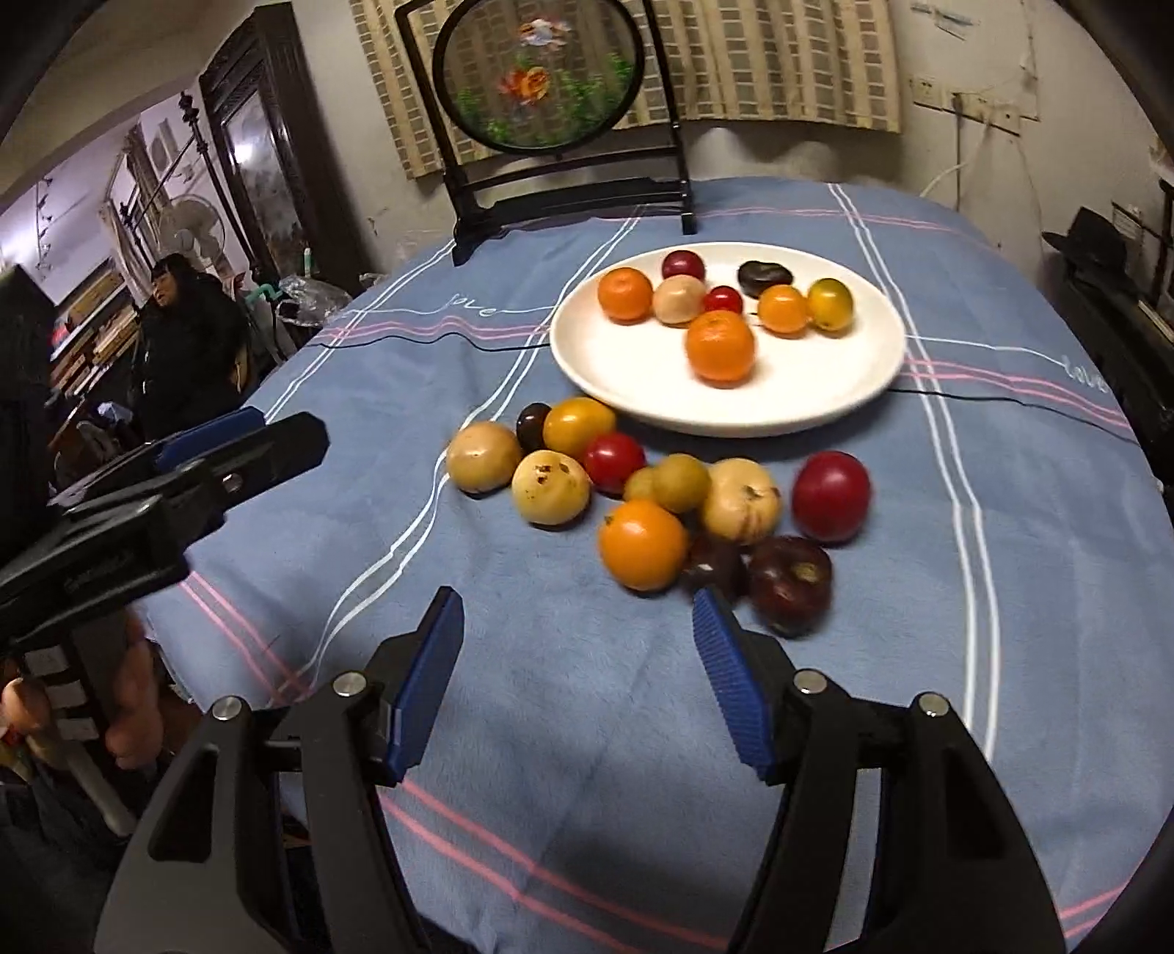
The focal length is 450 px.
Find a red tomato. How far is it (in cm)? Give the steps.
Location: (613, 455)
Edges: (592, 482), (632, 438)
Size in pixels = √((632 - 592)² + (482 - 438)²) = 59 px
Physical size ≈ 3.1 cm
Depth = focal length × physical size / size in pixels = 450 × 3.1 / 59 = 23.6 cm
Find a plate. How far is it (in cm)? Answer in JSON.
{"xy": [805, 382], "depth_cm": 25.9}
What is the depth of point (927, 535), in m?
0.171
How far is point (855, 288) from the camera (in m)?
0.284
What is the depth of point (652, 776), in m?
0.140
